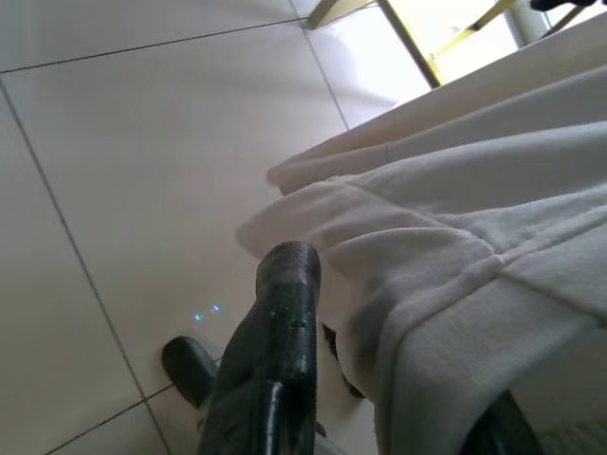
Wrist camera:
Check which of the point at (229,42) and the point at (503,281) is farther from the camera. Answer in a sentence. The point at (229,42), it's more distant.
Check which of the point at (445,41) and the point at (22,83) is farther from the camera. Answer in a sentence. The point at (445,41), it's more distant.
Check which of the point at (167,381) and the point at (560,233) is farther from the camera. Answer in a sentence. The point at (167,381), it's more distant.
